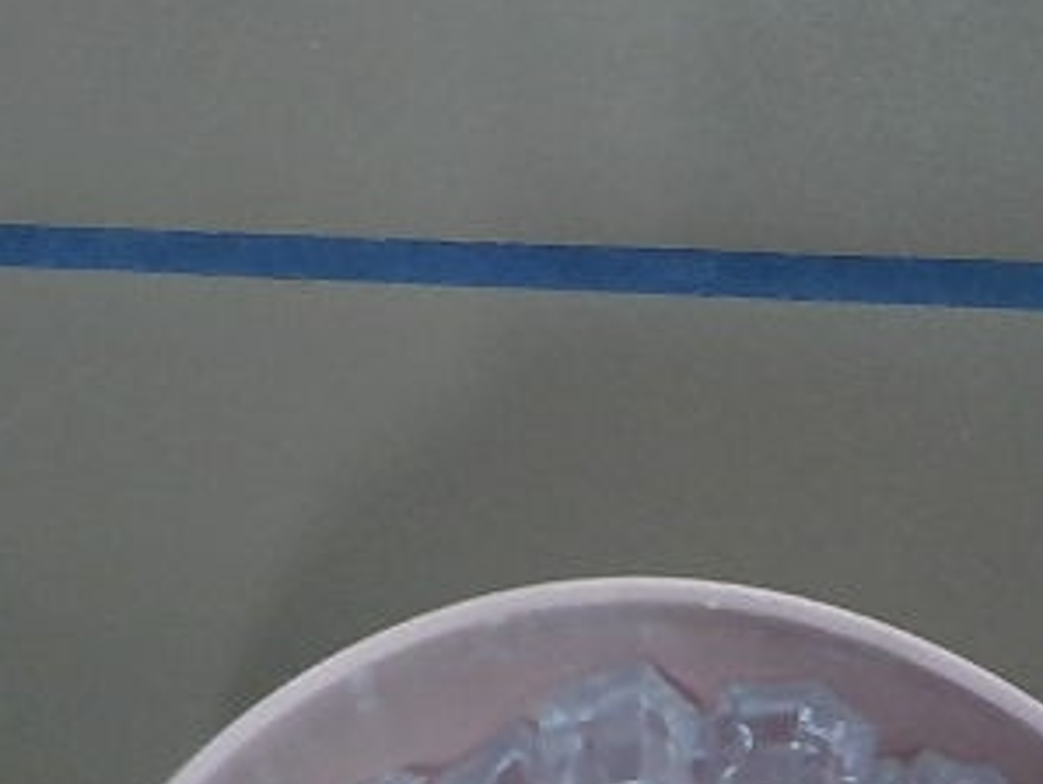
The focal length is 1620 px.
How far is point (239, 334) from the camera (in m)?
0.361
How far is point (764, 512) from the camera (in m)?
0.333
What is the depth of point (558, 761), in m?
0.282
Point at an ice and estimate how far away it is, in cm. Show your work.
Position in the image: (617, 729)
Opposite edges: (543, 765), (693, 754)
Size in the image = sqrt((693 - 543)**2 + (765 - 754)**2) = 150 px
Real size ~ 2.6 cm
Distance from the camera = focal length * real size / size in the image = 1620 * 2.6 / 150 = 28.1 cm
